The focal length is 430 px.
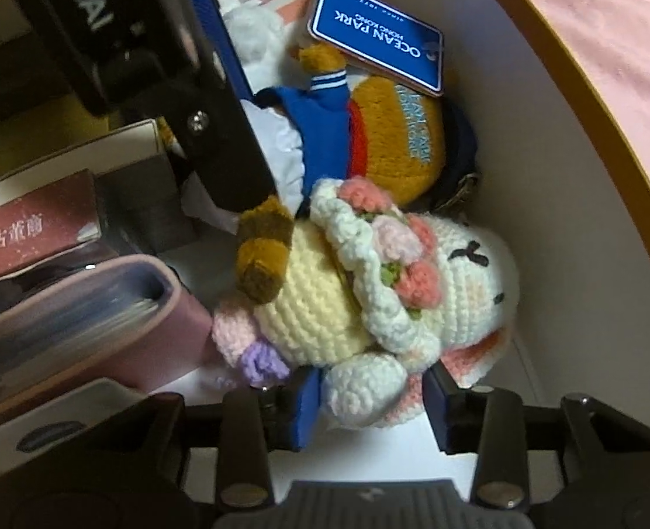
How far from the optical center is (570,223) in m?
0.137

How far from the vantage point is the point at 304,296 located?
141mm

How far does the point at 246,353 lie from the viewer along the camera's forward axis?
14.9cm

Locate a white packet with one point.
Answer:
(42, 432)

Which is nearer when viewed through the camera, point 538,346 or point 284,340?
point 284,340

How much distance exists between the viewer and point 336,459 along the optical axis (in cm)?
16.8

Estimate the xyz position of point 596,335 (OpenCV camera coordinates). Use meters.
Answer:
(0.097, 0.026, 0.135)

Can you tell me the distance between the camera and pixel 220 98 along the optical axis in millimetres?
116

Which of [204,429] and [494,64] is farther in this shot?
[494,64]

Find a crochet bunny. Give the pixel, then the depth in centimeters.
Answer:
(381, 280), 13.9 centimeters

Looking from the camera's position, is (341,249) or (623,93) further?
(623,93)

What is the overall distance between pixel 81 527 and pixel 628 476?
0.266 feet

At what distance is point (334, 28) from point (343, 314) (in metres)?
0.117

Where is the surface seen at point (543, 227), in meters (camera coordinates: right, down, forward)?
(0.083, -0.014, 0.153)

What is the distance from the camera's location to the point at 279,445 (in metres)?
0.092

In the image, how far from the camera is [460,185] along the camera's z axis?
0.615ft

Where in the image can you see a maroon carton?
(25, 233)

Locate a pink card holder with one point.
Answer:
(89,327)

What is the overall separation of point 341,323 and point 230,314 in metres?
0.041

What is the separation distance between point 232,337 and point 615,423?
0.122 metres

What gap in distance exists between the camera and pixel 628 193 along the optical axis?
108 mm
